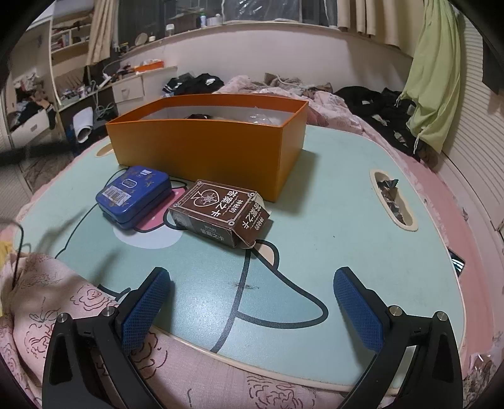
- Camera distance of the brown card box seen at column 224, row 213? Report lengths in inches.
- It's 5.1 inches away.
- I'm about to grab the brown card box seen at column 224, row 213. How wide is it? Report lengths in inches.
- Looks like 1.7 inches.
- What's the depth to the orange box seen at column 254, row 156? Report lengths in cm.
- Around 14.5 centimeters.
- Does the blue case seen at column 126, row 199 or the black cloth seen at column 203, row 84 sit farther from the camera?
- The black cloth is further away.
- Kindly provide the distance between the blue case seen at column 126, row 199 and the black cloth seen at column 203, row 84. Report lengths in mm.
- roughly 1287 millimeters
